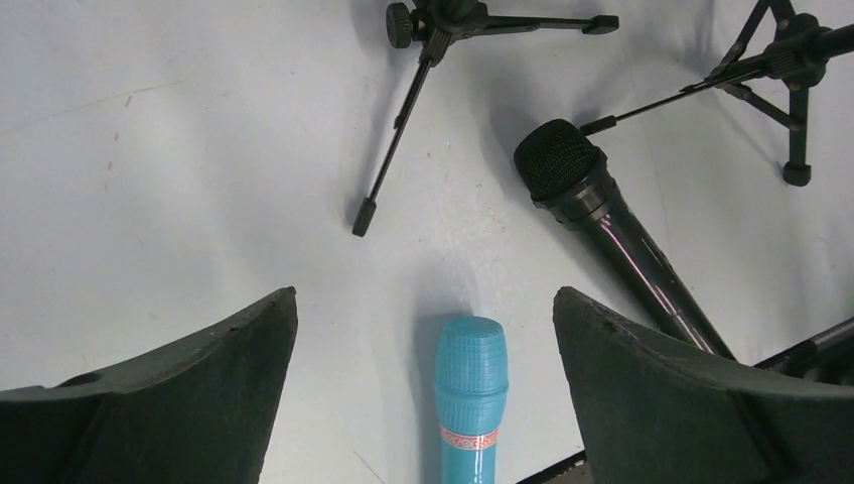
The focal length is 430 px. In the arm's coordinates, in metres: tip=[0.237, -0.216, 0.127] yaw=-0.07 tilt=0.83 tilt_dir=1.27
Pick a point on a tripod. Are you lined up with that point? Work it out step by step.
Tripod: pixel (808, 44)
Going straight down, the gripper lands at: (379, 260)
Error right in the picture ~ 0.235 m
Error up in the picture ~ 0.124 m
Picture right, in the arm's axes = (cos(yaw), sin(yaw)) = (cos(-0.07), sin(-0.07)) = (0.998, -0.070)
Picture up, in the arm's axes = (-sin(yaw), cos(yaw)) = (0.070, 0.998)
Move = error right * picture right + error up * picture up = 0.235 * (0.998, -0.070) + 0.124 * (0.070, 0.998) = (0.243, 0.107) m
New position = tip + move = (0.237, -0.216) + (0.243, 0.107) = (0.480, -0.109) m
Length of the move = sqrt(0.243**2 + 0.107**2) = 0.266 m
Lined up (within 0.02 m)? 0.266 >= 0.02, so no
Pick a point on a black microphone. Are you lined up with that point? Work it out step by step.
Black microphone: pixel (561, 165)
Going straight down, the gripper lands at: (379, 260)
Error right in the picture ~ 0.097 m
Error up in the picture ~ 0.055 m
Picture right, in the arm's axes = (cos(yaw), sin(yaw)) = (cos(-0.07), sin(-0.07)) = (0.998, -0.070)
Picture up, in the arm's axes = (-sin(yaw), cos(yaw)) = (0.070, 0.998)
Move = error right * picture right + error up * picture up = 0.097 * (0.998, -0.070) + 0.055 * (0.070, 0.998) = (0.101, 0.048) m
New position = tip + move = (0.237, -0.216) + (0.101, 0.048) = (0.338, -0.168) m
Length of the move = sqrt(0.101**2 + 0.048**2) = 0.112 m
Lined up (within 0.02 m)? 0.112 >= 0.02, so no
